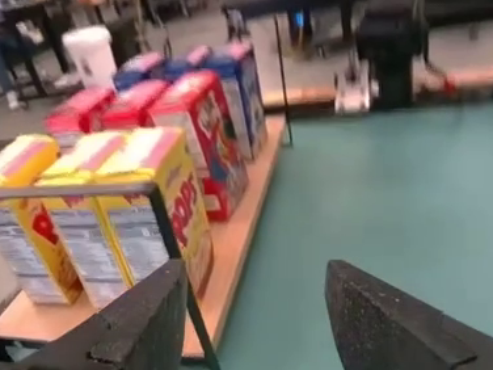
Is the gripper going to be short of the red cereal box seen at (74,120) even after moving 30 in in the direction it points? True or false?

False

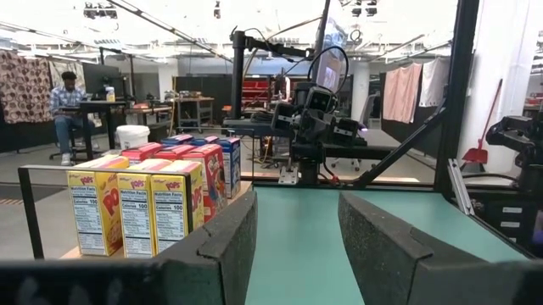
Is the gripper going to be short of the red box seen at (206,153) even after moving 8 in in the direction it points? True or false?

True

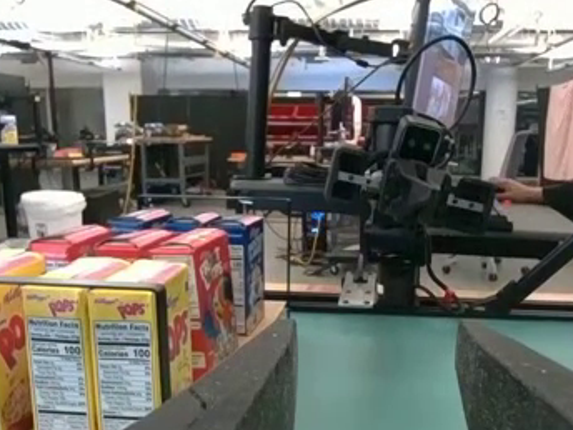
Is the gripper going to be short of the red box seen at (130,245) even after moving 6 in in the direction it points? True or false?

True

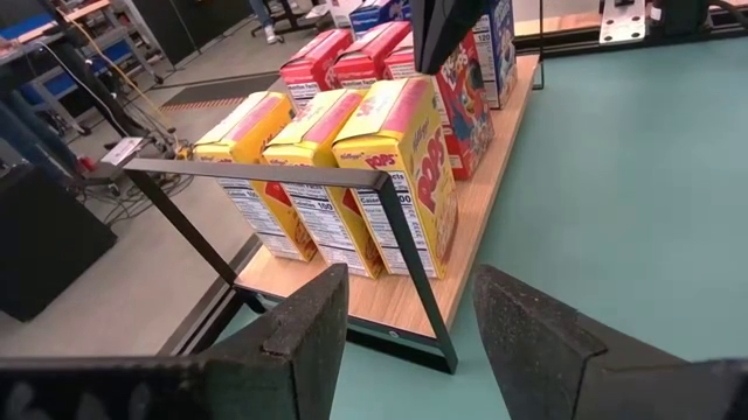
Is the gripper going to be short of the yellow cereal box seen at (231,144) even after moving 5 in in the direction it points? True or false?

True

